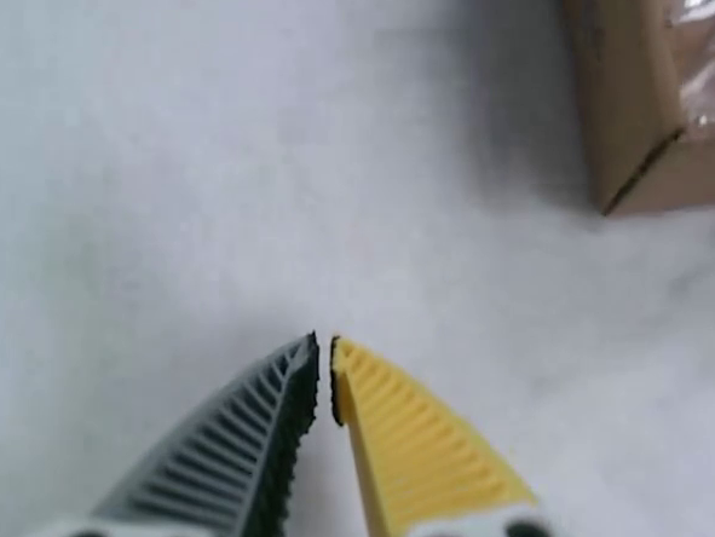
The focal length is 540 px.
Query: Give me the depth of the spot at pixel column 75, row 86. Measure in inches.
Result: 7.6 in
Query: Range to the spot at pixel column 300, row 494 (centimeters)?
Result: 14.5 cm
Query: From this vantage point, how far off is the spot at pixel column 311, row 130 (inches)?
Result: 6.8 in
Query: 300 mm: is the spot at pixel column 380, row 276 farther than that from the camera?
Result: no
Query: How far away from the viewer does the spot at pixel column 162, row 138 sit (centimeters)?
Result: 18.1 cm
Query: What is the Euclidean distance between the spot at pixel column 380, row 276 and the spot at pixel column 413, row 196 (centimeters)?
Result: 2.6 cm
